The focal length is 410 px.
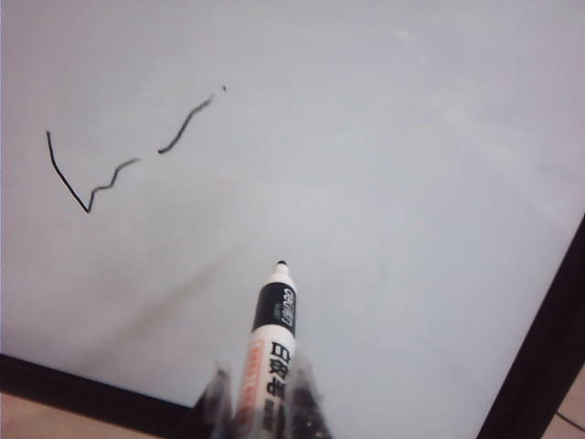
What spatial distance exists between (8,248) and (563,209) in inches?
16.54

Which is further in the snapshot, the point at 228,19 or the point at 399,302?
the point at 399,302

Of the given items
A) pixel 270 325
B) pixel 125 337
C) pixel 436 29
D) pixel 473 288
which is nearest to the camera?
pixel 270 325

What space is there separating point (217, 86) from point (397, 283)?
0.599 ft

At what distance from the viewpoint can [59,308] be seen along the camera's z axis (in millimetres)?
366

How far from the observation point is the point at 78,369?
39.1 cm

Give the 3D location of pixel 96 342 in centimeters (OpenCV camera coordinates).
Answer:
(-18.0, 11.1, 37.3)

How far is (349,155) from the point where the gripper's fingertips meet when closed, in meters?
0.195

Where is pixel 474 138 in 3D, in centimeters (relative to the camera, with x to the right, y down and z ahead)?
(10.7, -4.8, 25.3)

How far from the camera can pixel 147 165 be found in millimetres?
298

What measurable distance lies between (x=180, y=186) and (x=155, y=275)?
82mm

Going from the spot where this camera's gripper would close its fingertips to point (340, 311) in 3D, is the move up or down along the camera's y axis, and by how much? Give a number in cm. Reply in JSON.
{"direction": "down", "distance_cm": 3.4}

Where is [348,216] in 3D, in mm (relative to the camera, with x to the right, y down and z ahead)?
(35, -1, 286)

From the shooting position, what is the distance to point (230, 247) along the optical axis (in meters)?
0.311

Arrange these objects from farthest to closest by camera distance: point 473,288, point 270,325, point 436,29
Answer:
point 473,288 → point 436,29 → point 270,325

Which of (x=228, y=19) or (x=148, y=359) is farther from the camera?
(x=148, y=359)

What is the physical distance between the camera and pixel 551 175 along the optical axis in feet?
0.831

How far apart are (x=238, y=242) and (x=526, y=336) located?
217 millimetres

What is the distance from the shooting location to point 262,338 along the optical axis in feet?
0.396

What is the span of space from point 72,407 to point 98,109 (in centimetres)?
27.7

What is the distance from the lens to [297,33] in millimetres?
248

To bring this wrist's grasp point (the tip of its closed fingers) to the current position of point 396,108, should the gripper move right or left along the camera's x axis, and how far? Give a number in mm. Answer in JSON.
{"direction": "right", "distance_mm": 69}

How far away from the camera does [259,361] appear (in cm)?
11.1

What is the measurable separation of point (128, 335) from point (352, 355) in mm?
193

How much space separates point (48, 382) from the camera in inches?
15.43

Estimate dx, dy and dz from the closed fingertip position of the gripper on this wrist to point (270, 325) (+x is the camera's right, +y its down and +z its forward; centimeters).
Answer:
(0.0, -0.4, 3.1)
